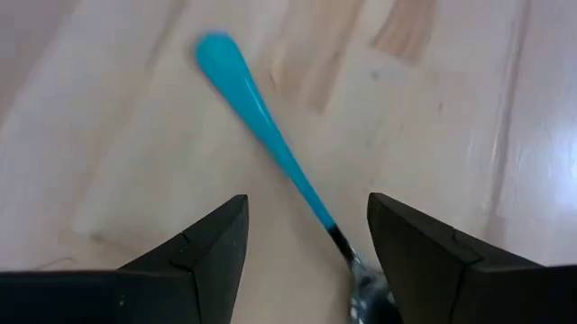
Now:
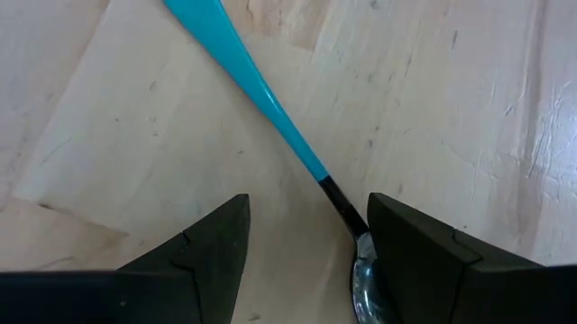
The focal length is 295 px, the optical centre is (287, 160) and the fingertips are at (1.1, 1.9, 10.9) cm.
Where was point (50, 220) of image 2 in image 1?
[100, 249]
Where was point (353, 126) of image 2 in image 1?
[353, 177]
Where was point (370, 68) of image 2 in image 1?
[370, 129]
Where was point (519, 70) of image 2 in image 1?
[491, 137]
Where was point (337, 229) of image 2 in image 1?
[336, 267]
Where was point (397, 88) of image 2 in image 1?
[391, 147]
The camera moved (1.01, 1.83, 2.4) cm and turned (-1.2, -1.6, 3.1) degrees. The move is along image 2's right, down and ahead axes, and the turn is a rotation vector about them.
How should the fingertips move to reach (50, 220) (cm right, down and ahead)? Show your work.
Match in image 1: (100, 249)
Lens distortion: small
Corrected for the turn = (100, 249) rotated by (1.2, 1.6, -3.1) degrees = (117, 250)
Shift in x = 117 - 50 = 67 px
Pixels from centre = 117 - 287 = -170 px
Depth = (focal length × move right - pixels from centre × move ahead) / shift = (295 × 1.01 - (-170) × 2.4) / 67 = (297.95 - (-408)) / 67 = 705.95 / 67 = 10.5 cm
Right of the camera ≈ -8.6 cm
Down from the camera ≈ 2.2 cm
Offset = (right, down, depth) - fingertips = (-8.6, 2.2, 10.5) - (1.1, 1.9, 10.9) = (-9.7, 0.3, -0.4) cm
If I closed now, would that point be between the fingertips? no
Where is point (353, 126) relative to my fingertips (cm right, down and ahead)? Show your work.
Match in image 1: (353, 177)
Lens distortion: small
Corrected for the turn = (353, 177) rotated by (1.2, 1.6, -3.1) degrees = (362, 167)
Shift in y = 167 - 126 = 41 px
Pixels from centre = 167 - 160 = 7 px
Depth = (focal length × move down - pixels from centre × move ahead) / shift = (295 × 1.83 - 7 × 2.4) / 41 = (539.85 - 16.8) / 41 = 523.05 / 41 = 12.8 cm
Right of the camera = (x - centre x) × depth / focal length = (353 - 287) × 12.8 / 295 = 2.9 cm
Down from the camera = (y - centre y) × depth / focal length = (126 - 160) × 12.8 / 295 = -1.5 cm
Offset = (right, down, depth) - fingertips = (2.9, -1.5, 12.8) - (1.1, 1.9, 10.9) = (1.8, -3.4, 1.9) cm
If I closed now, would that point be between the fingertips? no
